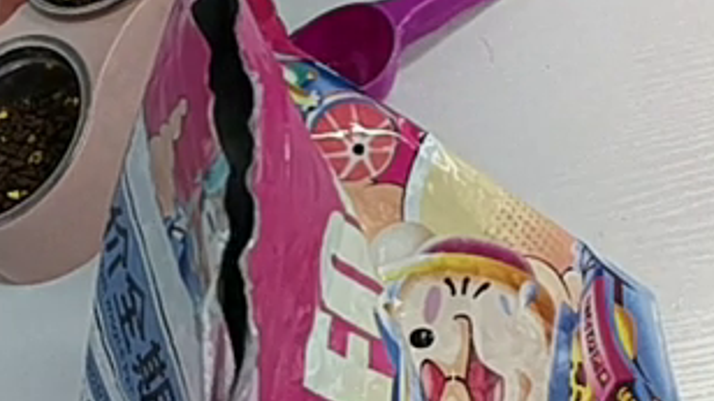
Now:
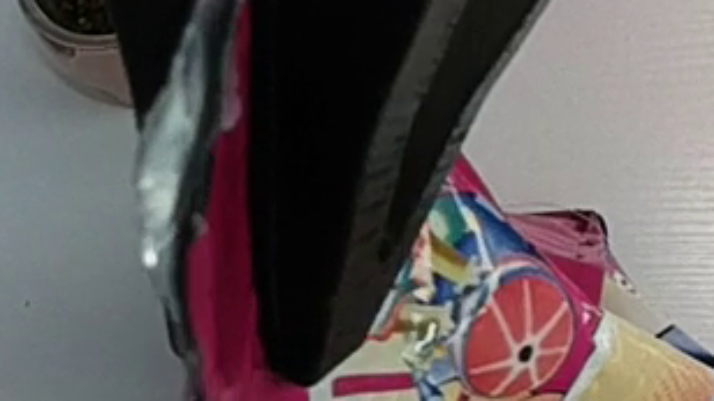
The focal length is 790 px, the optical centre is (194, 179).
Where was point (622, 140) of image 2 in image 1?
hidden
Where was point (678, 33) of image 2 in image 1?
hidden
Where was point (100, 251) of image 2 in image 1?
out of view
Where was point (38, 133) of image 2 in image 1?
out of view
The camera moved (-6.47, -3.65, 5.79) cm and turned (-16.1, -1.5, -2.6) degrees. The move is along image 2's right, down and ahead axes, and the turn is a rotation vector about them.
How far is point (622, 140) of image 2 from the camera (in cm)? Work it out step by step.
Same point in image 1: hidden, so can't triangulate
Depth by eye ≈ 31.5 cm
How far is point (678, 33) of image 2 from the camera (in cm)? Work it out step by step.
Same point in image 1: hidden, so can't triangulate
Depth by eye ≈ 31.0 cm
